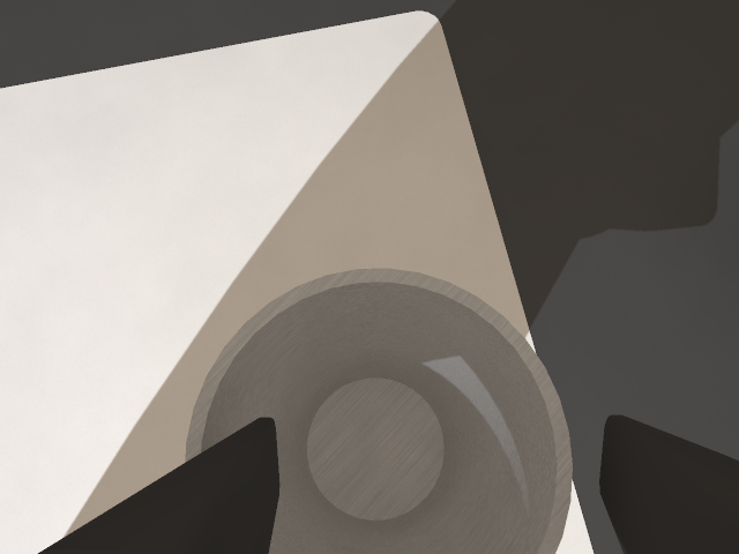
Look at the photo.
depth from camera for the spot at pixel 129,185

23.2 cm.

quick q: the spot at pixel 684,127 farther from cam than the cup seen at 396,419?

Yes.

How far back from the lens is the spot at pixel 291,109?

24.0 cm.

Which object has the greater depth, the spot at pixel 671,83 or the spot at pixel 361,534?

The spot at pixel 671,83.

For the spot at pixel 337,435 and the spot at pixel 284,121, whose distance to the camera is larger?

The spot at pixel 284,121.

